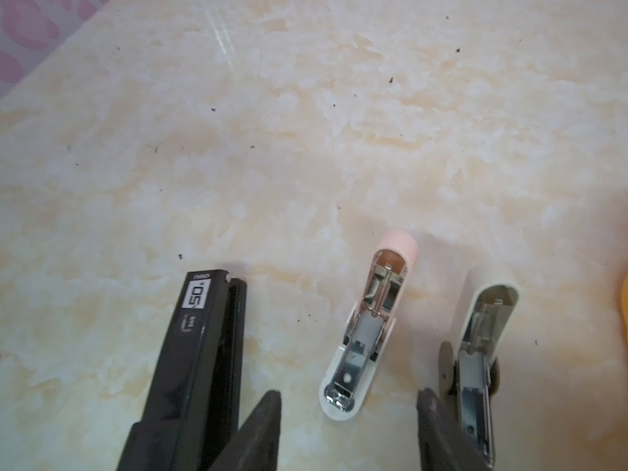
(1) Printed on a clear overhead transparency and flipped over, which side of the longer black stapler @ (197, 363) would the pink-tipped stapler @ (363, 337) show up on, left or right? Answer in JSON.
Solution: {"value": "left"}
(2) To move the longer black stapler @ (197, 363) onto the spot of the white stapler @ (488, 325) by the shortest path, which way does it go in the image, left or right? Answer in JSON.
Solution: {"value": "right"}
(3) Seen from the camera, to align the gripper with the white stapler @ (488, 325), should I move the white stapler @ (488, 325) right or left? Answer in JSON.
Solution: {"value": "left"}
